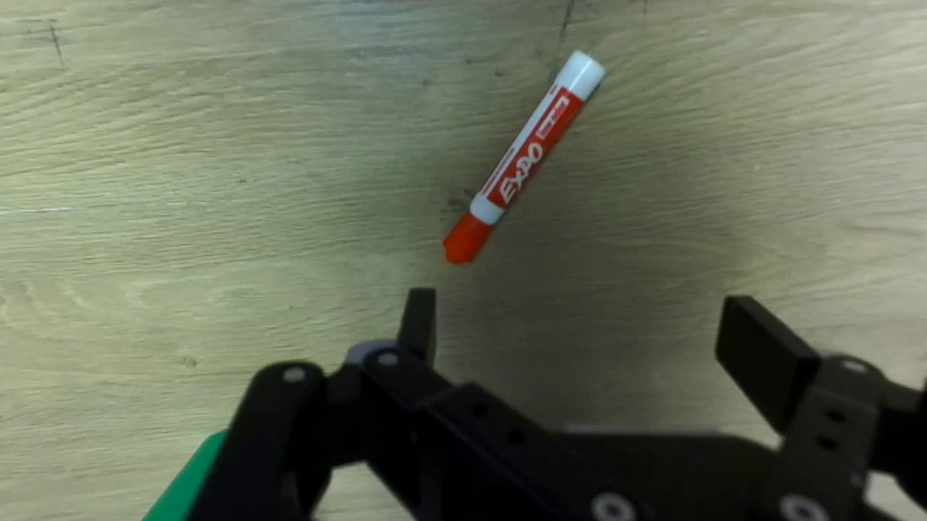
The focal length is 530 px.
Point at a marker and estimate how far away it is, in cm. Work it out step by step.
Pixel: (525, 163)
Edges: (449, 260), (593, 58)
Size in the image = sqrt((593 - 449)**2 + (260 - 58)**2) = 248 px
True size ~ 12.3 cm
Distance = focal length * true size / size in the image = 530 * 12.3 / 248 = 26.3 cm
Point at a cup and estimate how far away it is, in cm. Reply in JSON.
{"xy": [184, 480], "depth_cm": 28.7}
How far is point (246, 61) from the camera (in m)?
0.252
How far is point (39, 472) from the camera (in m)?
0.328
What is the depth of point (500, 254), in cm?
29.0
